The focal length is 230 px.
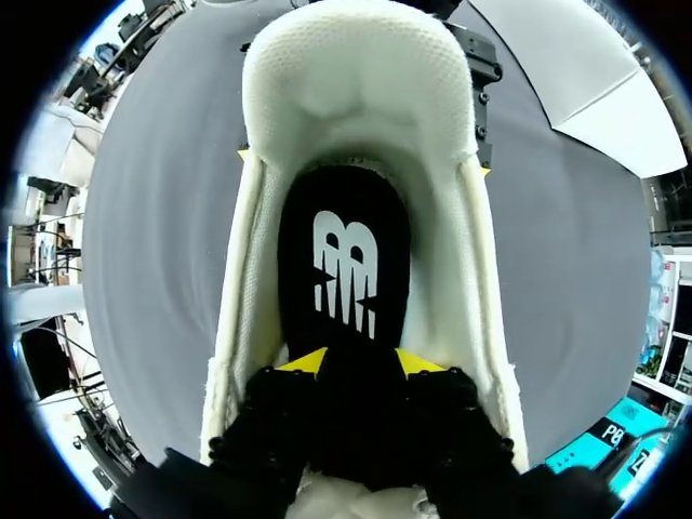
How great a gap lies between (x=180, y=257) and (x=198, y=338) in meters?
0.066

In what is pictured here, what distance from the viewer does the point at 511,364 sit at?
0.136 m

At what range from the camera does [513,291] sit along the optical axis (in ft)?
0.443

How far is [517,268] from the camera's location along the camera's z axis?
0.135 metres

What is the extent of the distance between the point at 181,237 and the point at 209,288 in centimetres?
5.1

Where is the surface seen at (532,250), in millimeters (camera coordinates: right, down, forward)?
(126, -12, 134)

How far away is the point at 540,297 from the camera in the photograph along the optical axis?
0.135m

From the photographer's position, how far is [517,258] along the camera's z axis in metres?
0.135

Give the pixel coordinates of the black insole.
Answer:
[346,258]

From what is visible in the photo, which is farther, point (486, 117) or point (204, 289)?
point (204, 289)

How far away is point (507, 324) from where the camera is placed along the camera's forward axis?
0.135 metres

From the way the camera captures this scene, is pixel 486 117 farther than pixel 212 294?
No

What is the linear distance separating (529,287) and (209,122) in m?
0.293

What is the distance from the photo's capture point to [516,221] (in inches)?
5.28

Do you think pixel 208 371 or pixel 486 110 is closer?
pixel 486 110

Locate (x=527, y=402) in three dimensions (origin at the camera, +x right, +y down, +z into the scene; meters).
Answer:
(0.148, 0.123, 0.136)

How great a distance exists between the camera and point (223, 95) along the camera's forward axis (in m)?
0.134

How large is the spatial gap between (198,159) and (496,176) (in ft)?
0.765
